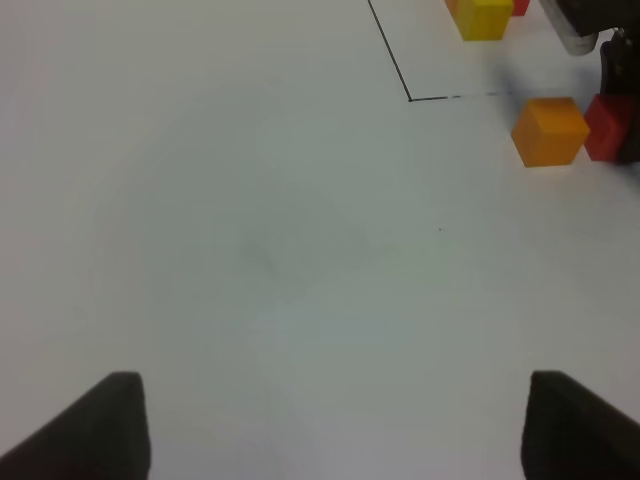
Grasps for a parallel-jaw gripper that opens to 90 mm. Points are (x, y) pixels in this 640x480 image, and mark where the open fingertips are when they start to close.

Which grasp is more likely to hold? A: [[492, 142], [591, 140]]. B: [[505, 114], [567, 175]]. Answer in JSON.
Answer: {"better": "B", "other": "blocked"}

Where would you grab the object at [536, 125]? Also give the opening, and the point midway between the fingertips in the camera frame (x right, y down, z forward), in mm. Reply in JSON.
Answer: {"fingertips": [[513, 108], [574, 179]], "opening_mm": 85, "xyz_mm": [182, -77, 497]}

